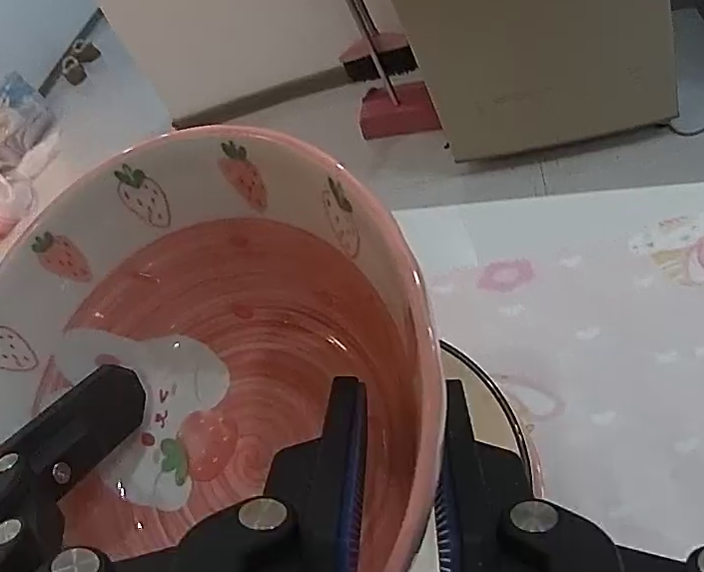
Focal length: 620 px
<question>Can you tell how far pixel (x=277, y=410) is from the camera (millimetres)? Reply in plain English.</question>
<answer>The scene depth at pixel (x=277, y=410) is 156mm.</answer>
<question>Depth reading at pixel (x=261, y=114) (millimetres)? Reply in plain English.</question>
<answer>The distance between the lens and pixel (x=261, y=114) is 1839mm.</answer>
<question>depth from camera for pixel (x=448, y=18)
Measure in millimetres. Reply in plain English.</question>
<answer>Pixel (x=448, y=18) sits 1040mm from the camera.</answer>
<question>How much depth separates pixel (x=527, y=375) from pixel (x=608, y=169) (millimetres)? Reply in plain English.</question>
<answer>The front-to-back separation from pixel (x=527, y=375) back to pixel (x=608, y=169) is 952mm.</answer>
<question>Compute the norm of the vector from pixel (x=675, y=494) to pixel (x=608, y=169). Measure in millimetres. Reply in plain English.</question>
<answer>Pixel (x=608, y=169) lies at a distance from pixel (x=675, y=494) of about 1143mm.</answer>
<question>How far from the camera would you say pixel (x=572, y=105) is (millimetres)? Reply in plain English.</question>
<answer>In camera coordinates, pixel (x=572, y=105) has a depth of 1175mm.</answer>
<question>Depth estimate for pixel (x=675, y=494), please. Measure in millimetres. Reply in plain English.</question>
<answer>The z-distance from the camera to pixel (x=675, y=494) is 207mm.</answer>
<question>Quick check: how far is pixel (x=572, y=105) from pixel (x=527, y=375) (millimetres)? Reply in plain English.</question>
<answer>The actual distance between pixel (x=572, y=105) and pixel (x=527, y=375) is close to 1069mm.</answer>
